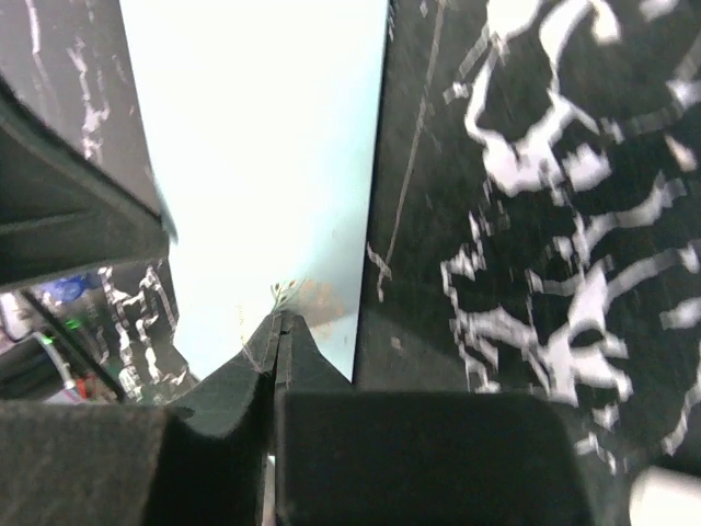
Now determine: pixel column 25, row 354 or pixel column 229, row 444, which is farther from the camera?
Pixel column 25, row 354.
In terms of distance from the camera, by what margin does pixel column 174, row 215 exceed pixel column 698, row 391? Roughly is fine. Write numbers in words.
Ten centimetres.
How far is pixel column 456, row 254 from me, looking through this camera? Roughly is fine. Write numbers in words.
Thirteen centimetres.
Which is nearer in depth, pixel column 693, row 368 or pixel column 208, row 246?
Pixel column 693, row 368.
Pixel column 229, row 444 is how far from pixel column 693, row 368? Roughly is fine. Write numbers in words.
Ten centimetres.
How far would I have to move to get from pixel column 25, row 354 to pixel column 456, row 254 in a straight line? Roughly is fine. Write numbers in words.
Forty-five centimetres.
